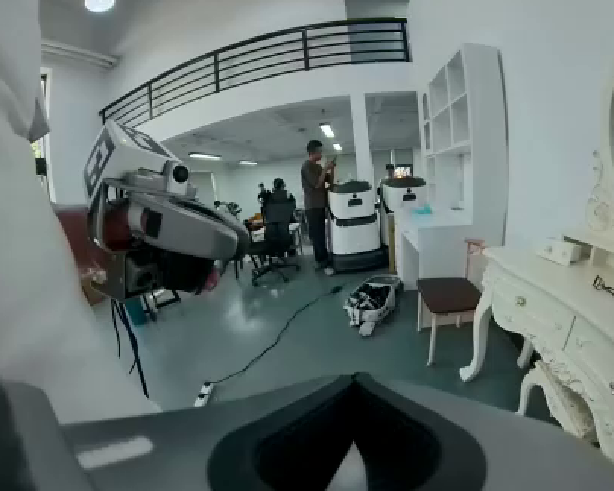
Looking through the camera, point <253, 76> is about 142.4 in away.
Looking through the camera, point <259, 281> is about 125.0 in away.
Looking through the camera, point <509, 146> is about 42.3 in away.
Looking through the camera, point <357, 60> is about 126.0 in away.
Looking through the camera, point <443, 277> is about 55.0 in away.
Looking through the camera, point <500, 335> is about 47.0 in away.
